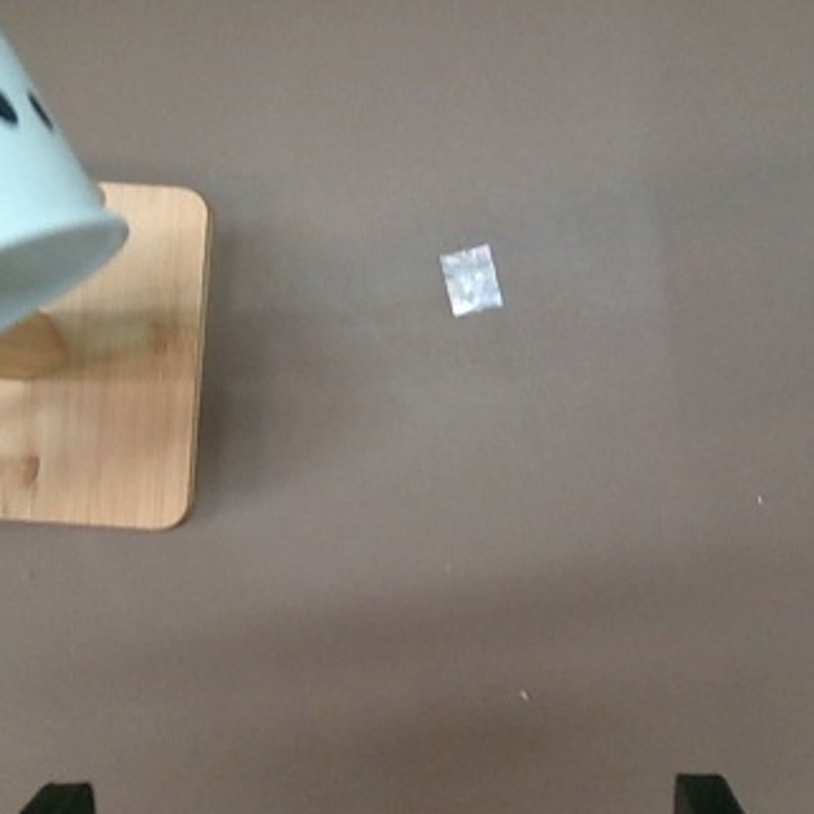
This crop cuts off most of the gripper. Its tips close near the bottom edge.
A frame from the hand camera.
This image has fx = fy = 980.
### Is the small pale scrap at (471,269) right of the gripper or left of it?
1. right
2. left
1. right

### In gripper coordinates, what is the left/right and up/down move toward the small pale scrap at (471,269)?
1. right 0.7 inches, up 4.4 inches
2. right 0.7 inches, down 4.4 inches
1. right 0.7 inches, up 4.4 inches

